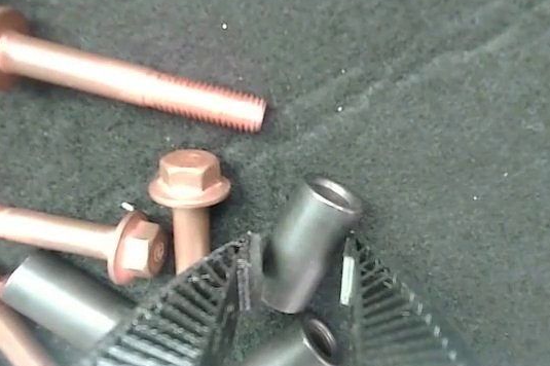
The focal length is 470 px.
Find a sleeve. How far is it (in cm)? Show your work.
Location: (307, 235)
Opposite edges: (267, 304), (339, 184)
Size in the image = sqrt((339 - 267)^2 + (304 - 184)^2) = 140 px
Real size: about 4.2 cm
Distance from the camera = focal length * real size / size in the image = 470 * 4.2 / 140 = 14.1 cm
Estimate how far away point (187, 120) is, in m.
0.146
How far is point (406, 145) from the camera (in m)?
0.139
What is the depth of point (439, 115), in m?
0.134
